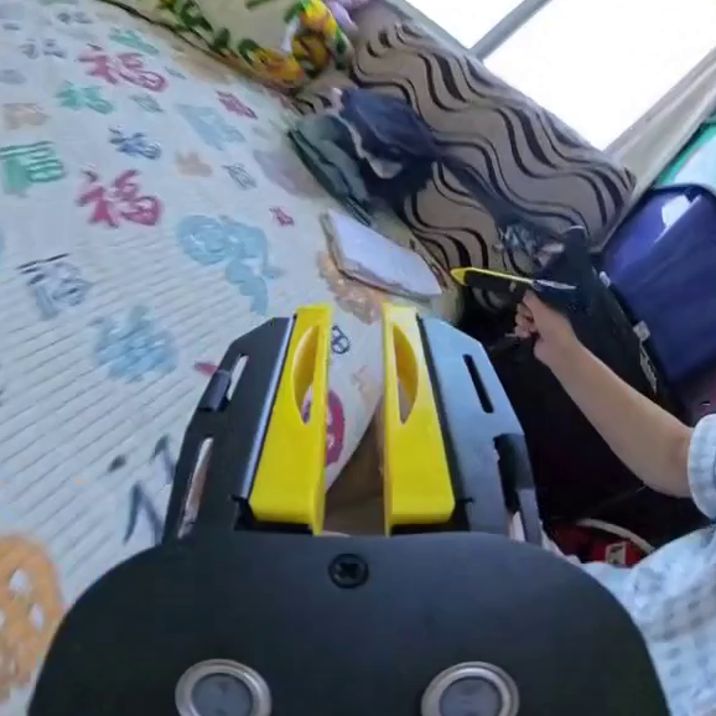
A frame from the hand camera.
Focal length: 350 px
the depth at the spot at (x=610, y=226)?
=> 33.5 inches
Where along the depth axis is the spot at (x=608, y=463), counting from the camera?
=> 29.3 inches
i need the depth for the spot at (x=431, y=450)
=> 3.0 inches
